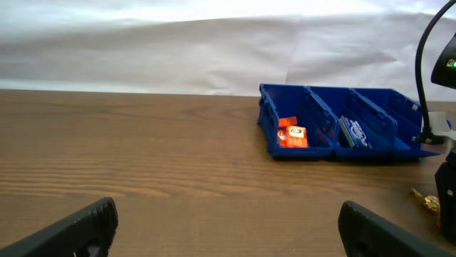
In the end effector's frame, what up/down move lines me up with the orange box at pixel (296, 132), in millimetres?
116 millimetres down

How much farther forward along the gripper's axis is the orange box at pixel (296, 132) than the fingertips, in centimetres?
Around 30.5 centimetres

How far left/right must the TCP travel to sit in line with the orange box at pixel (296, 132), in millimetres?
112 millimetres to the right

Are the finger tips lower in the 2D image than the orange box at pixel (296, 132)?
Yes

